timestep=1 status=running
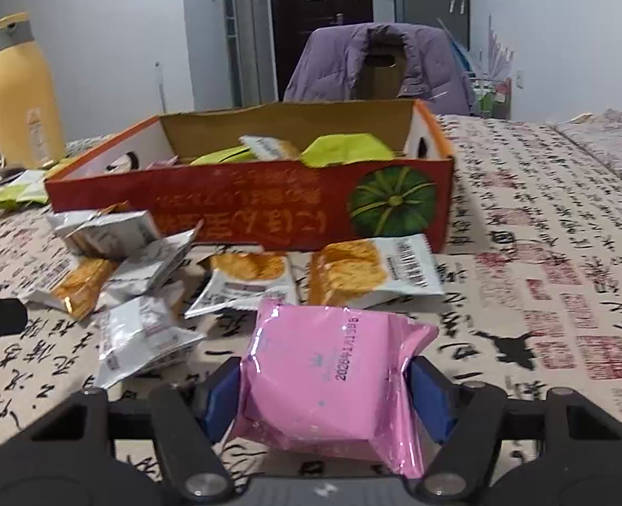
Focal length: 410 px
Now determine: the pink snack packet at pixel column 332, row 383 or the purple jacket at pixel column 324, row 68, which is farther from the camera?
The purple jacket is deeper.
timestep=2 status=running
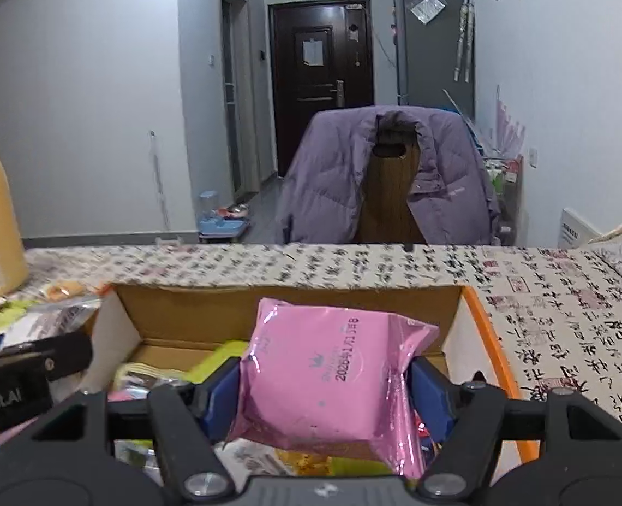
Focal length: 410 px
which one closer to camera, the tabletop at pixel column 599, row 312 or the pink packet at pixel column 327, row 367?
Closer: the pink packet
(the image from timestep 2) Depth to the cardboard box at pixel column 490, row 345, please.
24.0 cm.
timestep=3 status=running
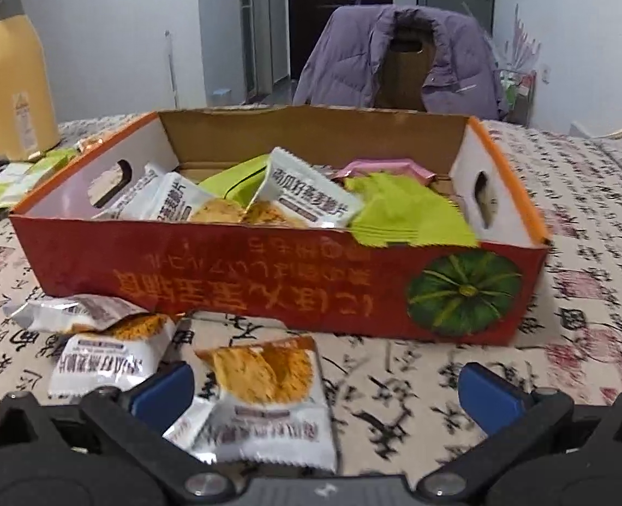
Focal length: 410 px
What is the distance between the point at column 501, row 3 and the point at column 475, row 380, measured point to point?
I'd say 289.7 cm.
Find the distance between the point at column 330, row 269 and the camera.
19.6 cm from the camera.
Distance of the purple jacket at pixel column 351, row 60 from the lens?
106.6 cm or so.
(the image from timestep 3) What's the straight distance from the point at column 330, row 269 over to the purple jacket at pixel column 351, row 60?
Just about 103.8 cm.
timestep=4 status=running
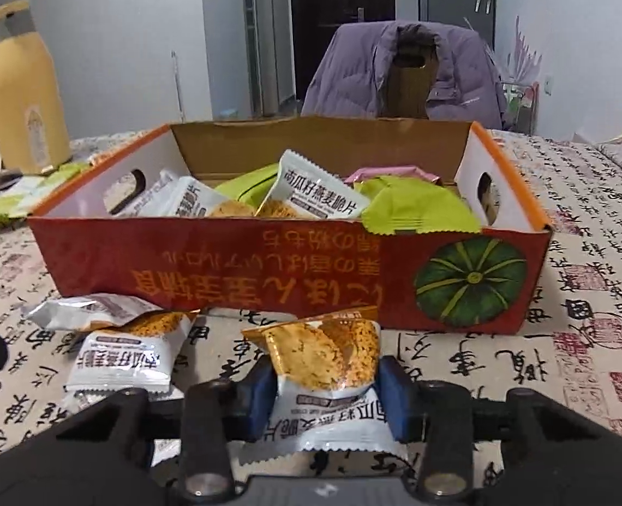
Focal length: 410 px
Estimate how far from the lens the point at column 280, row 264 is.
About 21.3 cm from the camera.
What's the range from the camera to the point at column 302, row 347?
14.1 cm, roughly.
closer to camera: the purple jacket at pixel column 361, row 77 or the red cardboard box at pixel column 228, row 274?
The red cardboard box.
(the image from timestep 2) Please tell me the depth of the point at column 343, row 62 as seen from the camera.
431.4 cm from the camera.
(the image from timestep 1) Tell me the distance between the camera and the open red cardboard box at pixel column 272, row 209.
Approximately 27.8 cm.
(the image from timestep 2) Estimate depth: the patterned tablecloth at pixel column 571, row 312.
Somewhere near 38.3 cm.
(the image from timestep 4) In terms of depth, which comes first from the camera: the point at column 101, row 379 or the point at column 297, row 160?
The nearer one is the point at column 101, row 379.
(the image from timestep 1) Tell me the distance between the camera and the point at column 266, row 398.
Close to 12.3 cm.
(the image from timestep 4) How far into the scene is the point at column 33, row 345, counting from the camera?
I'd say 22.7 cm.
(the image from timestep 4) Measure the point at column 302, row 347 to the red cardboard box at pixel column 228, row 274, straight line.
Approximately 9.6 cm.
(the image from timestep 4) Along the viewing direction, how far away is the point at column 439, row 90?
Approximately 105.6 cm.
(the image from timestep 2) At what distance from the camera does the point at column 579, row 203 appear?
Around 118.5 cm.
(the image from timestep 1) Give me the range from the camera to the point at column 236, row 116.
Depth: 47.3 cm.
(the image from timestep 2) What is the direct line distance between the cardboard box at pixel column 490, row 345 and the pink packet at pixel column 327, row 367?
Approximately 15.6 cm.
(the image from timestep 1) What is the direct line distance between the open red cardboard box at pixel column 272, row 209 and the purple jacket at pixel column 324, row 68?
Roughly 105.6 cm in a straight line.
